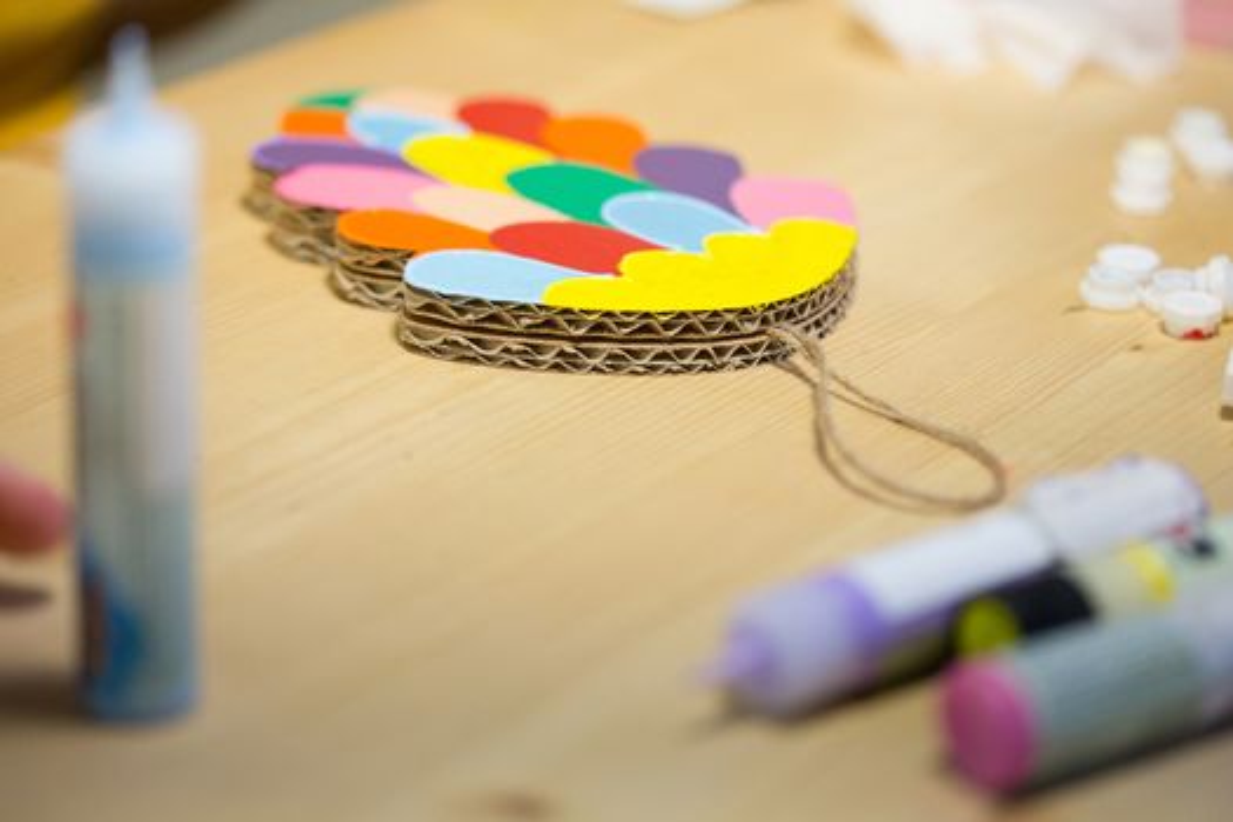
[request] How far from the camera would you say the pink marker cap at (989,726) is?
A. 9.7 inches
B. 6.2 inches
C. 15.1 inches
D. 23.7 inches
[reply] D.
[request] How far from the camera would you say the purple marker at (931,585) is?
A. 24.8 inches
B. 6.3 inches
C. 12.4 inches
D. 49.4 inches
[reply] A.
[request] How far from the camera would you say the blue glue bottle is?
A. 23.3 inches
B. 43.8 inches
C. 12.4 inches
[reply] A.
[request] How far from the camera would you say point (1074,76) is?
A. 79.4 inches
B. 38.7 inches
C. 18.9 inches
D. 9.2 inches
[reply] B.
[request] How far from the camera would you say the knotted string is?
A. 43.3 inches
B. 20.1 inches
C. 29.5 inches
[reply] C.
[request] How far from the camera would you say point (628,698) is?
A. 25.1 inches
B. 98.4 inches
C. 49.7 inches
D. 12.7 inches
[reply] A.
